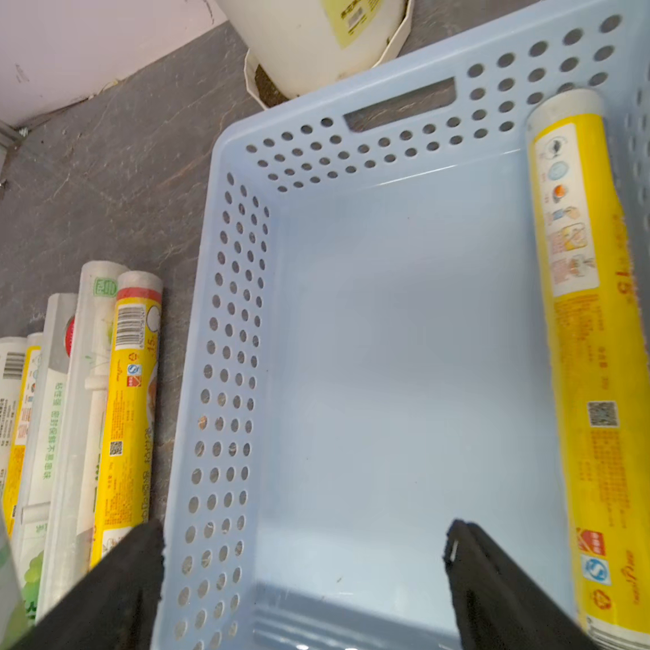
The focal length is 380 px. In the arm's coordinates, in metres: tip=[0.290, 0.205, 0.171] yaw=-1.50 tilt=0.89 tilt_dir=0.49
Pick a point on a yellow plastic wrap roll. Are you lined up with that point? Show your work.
Yellow plastic wrap roll: at (626, 559)
Spot straight below the gripper: (420, 504)
Offset right in the picture ≈ 0.086 m
Offset up in the picture ≈ -0.014 m
Picture right, in the arm's axes = (cos(yaw), sin(yaw)) = (cos(-1.50), sin(-1.50)) = (0.071, -0.997)
Picture up, in the arm's axes = (-sin(yaw), cos(yaw)) = (0.997, 0.071)
Move = offset right × picture right + offset up × picture up = 0.086 × (0.071, -0.997) + (-0.014) × (0.997, 0.071) = (-0.008, -0.087) m
Goal = tip + move = (0.290, 0.205) + (-0.008, -0.087) = (0.282, 0.118) m
Distance to move = √((-0.008)² + (-0.087)²) = 0.087 m
Lined up (within 0.02 m)? 0.087 ≥ 0.02, so no
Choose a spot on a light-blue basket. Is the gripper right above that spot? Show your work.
Light-blue basket: at (368, 422)
Spot straight below the gripper: (420, 504)
Offset right in the picture ≈ -0.030 m
Offset up in the picture ≈ 0.046 m
Picture right, in the arm's axes = (cos(yaw), sin(yaw)) = (cos(-1.50), sin(-1.50)) = (0.071, -0.997)
Picture up, in the arm's axes = (-sin(yaw), cos(yaw)) = (0.997, 0.071)
Move = offset right × picture right + offset up × picture up = -0.030 × (0.071, -0.997) + 0.046 × (0.997, 0.071) = (0.044, 0.033) m
Goal = tip + move = (0.290, 0.205) + (0.044, 0.033) = (0.334, 0.238) m
Distance to move = √(0.044² + 0.033²) = 0.055 m
Lined up (within 0.02 m)? 0.055 ≥ 0.02, so no
